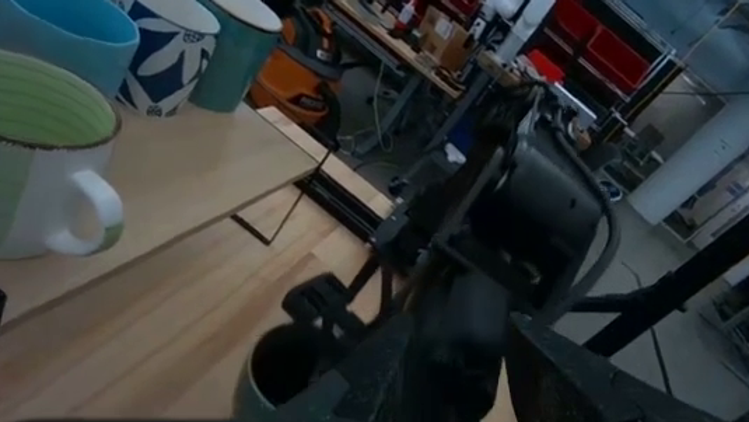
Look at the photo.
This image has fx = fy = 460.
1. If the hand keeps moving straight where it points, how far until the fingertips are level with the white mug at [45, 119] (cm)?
18.7
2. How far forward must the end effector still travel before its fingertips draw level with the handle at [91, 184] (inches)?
5.9
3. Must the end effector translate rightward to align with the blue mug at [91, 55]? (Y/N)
N
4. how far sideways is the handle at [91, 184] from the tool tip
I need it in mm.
left 194
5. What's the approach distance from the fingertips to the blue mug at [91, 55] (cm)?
26.4
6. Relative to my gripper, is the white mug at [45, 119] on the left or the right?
left
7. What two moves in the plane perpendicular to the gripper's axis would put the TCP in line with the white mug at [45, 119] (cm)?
left 24.0; up 4.0
